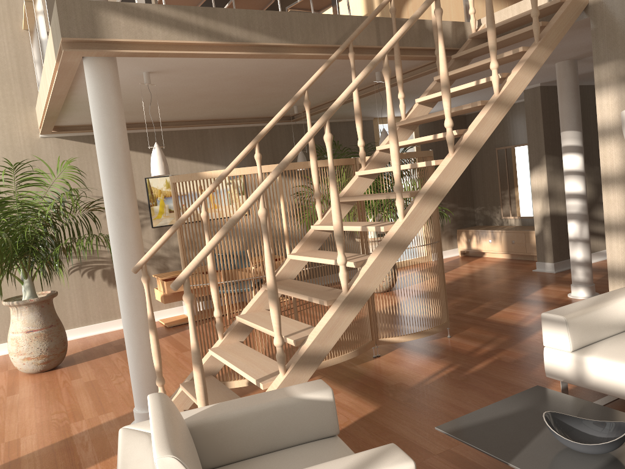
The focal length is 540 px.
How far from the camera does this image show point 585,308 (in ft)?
10.2

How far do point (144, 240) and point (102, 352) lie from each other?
1.61 meters

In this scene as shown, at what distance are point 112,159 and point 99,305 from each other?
3.64 m

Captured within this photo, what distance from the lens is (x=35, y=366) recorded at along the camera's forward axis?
5.04 meters

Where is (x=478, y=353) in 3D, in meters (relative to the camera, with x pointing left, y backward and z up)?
(-1.31, -4.28, -0.94)

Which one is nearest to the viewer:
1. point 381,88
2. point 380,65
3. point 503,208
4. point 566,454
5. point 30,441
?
point 566,454

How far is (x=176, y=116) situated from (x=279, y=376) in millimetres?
4602

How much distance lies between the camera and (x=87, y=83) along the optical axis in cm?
340

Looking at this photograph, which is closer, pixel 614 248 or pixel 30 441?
pixel 30 441

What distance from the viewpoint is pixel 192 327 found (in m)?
2.48

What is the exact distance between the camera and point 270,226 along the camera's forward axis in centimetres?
366

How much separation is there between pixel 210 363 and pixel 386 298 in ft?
11.4

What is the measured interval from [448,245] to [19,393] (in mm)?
6749

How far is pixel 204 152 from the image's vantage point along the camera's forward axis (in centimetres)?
713

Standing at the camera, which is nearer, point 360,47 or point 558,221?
point 360,47

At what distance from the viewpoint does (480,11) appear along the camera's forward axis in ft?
20.0

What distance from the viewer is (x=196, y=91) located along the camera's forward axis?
517 cm

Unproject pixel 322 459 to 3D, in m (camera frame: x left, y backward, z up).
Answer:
(-0.04, -2.11, -0.88)

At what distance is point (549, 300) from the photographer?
18.5 ft

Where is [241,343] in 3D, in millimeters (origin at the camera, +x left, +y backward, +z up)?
(460, -3498, -704)

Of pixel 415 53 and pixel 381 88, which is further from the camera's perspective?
pixel 381 88

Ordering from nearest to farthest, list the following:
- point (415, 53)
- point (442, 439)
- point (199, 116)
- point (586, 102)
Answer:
point (442, 439) < point (415, 53) < point (199, 116) < point (586, 102)

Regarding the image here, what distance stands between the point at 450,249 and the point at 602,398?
239 inches
